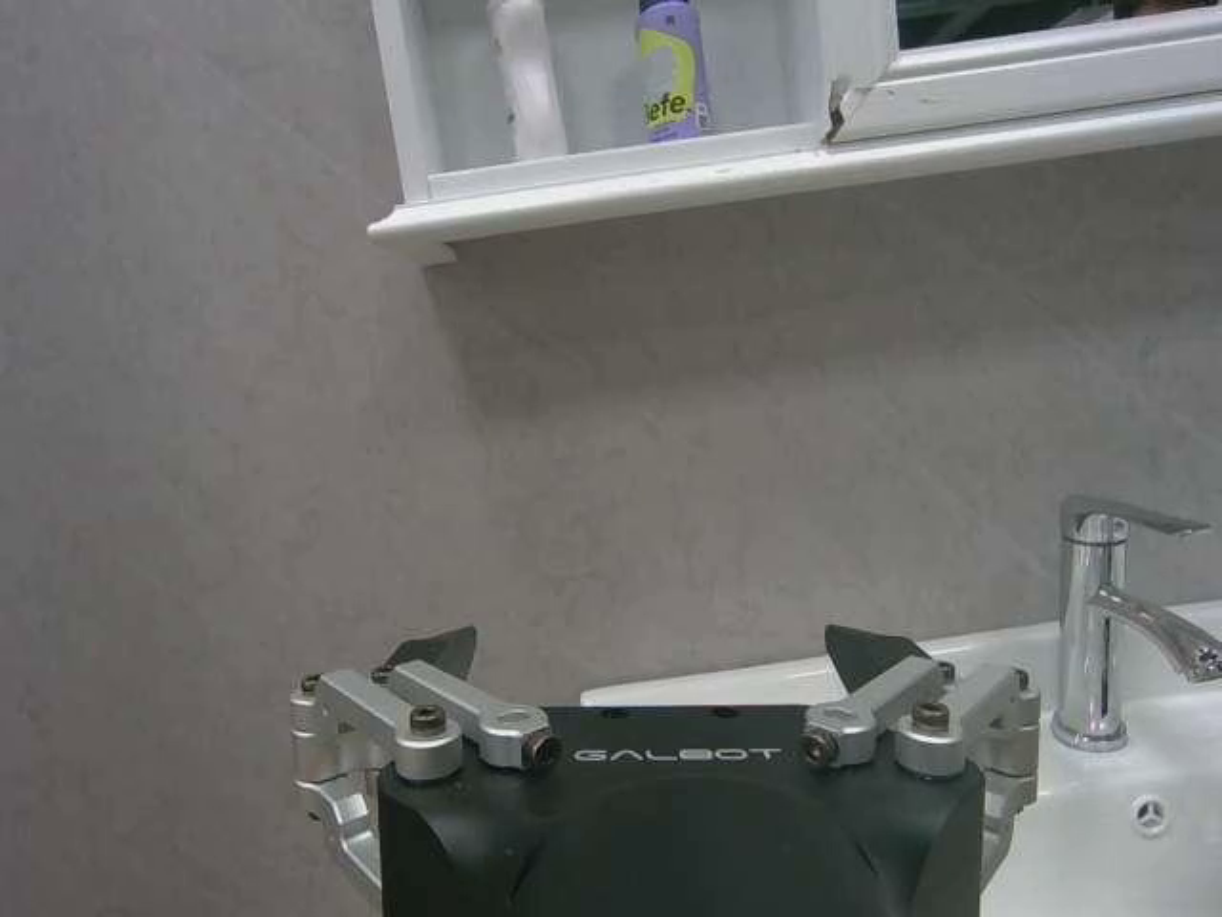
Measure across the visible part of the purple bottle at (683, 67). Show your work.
Physical size: about 4.0 cm
Edge pixels: (645, 71), (704, 65)
Apparent size = sqrt((704 - 645)^2 + (71 - 65)^2) = 59 px
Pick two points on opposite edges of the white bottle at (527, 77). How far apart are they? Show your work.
Physical size: about 3.4 cm
Edge pixels: (504, 81), (553, 73)
Apparent size = sqrt((553 - 504)^2 + (81 - 73)^2) = 50 px
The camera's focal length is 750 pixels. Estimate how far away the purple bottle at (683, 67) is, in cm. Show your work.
Depth = focal length * physical size / apparent size = 750 * 4.0 / 59 = 50.8 cm
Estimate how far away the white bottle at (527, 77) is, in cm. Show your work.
Depth = focal length * physical size / apparent size = 750 * 3.4 / 50 = 51.0 cm
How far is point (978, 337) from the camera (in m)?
0.604
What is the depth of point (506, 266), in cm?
59.1
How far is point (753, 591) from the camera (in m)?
0.635
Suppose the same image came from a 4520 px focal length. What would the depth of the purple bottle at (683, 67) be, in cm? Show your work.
Depth = focal length * physical size / apparent size = 4520 * 4.0 / 59 = 306.4 cm
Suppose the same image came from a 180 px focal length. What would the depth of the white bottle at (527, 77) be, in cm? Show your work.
Depth = focal length * physical size / apparent size = 180 * 3.4 / 50 = 12.2 cm
